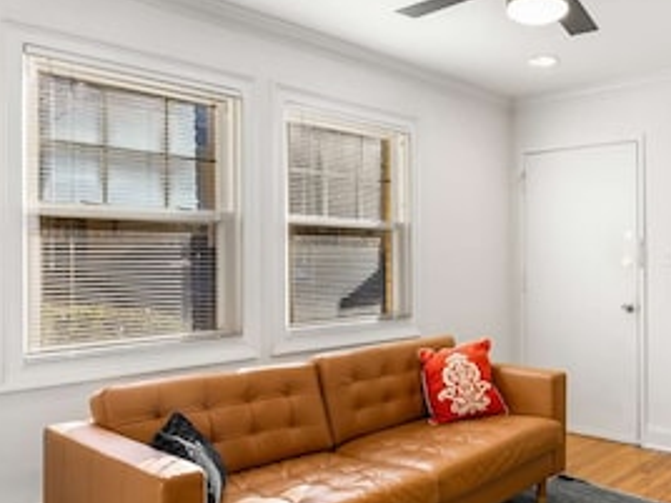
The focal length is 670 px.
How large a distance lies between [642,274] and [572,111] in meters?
1.30

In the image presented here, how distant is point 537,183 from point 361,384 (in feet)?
7.66

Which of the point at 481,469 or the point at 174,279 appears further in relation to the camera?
the point at 174,279

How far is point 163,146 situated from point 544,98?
2.74 meters

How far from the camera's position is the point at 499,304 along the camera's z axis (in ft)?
16.2

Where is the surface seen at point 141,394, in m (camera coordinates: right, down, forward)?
(-0.68, 0.54, 2.80)

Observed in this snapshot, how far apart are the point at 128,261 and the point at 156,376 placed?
54 centimetres

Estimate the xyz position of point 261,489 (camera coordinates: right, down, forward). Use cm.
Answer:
(-24, 89, 266)

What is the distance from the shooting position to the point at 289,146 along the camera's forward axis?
155 inches

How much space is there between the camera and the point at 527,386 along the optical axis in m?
3.37

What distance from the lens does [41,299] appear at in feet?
10.4

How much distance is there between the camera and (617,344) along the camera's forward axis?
435 centimetres

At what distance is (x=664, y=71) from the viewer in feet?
13.1

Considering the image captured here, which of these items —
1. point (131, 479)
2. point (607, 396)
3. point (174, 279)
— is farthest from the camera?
point (607, 396)

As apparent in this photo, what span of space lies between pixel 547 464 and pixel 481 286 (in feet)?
5.87

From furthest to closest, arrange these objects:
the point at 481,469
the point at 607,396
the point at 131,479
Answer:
1. the point at 607,396
2. the point at 481,469
3. the point at 131,479

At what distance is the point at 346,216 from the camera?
13.8ft

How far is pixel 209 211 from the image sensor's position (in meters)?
3.61

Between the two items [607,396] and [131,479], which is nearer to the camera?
[131,479]

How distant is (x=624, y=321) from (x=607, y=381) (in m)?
0.46

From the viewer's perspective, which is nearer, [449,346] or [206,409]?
[206,409]

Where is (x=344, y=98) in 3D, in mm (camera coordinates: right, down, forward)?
(94, -895, 4054)

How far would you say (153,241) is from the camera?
347cm
